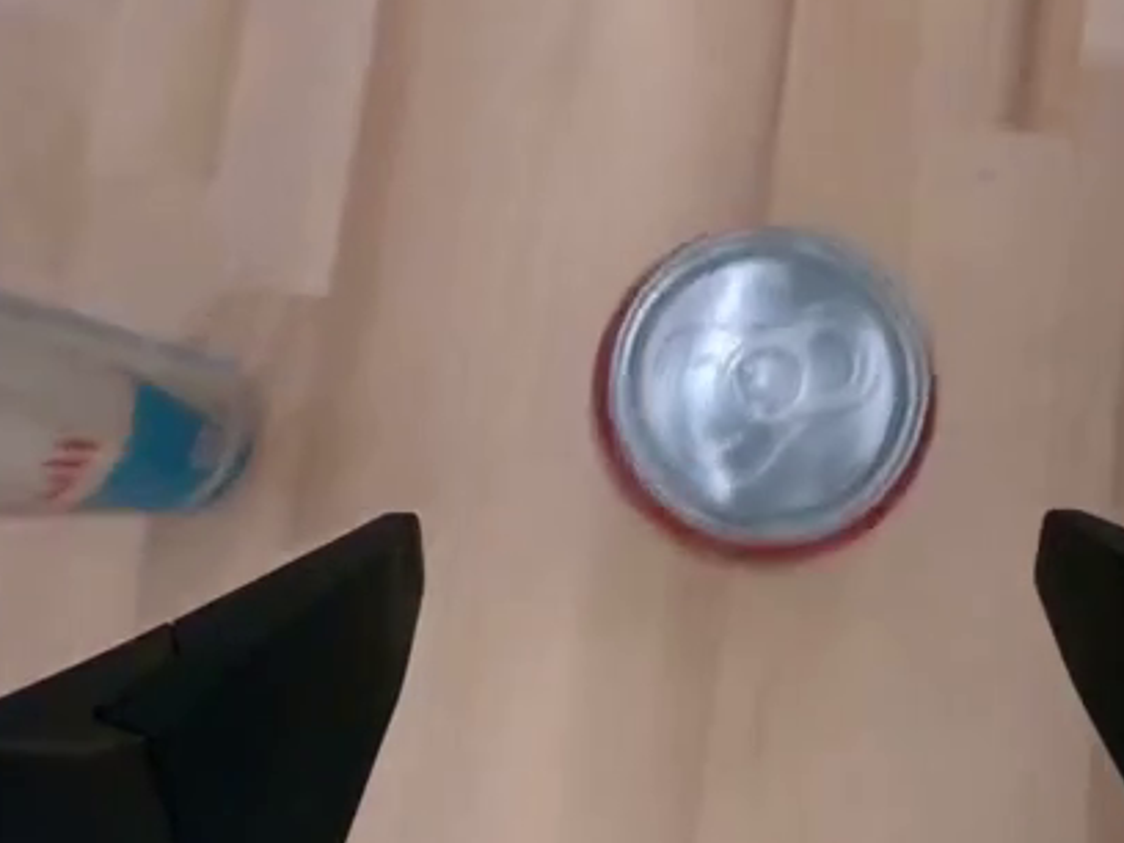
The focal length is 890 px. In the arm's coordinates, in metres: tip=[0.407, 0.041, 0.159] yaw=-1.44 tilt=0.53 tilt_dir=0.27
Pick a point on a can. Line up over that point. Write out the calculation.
Can: at (764, 359)
Going straight down, the gripper lands at: (739, 542)
Gap right in the picture ~ 0.005 m
Gap up in the picture ~ 0.032 m
Picture right, in the arm's axes = (cos(yaw), sin(yaw)) = (cos(-1.44), sin(-1.44)) = (0.130, -0.991)
Picture up, in the arm's axes = (-sin(yaw), cos(yaw)) = (0.991, 0.130)
Move = gap right * picture right + gap up * picture up = 0.005 * (0.130, -0.991) + 0.032 * (0.991, 0.130) = (0.032, -0.001) m
Target = tip + move = (0.407, 0.041) + (0.032, -0.001) = (0.439, 0.040) m
Length of the move = sqrt(0.032**2 + (-0.001)**2) = 0.032 m
Lined up already (within 0.02 m)? 0.032 >= 0.02, so no
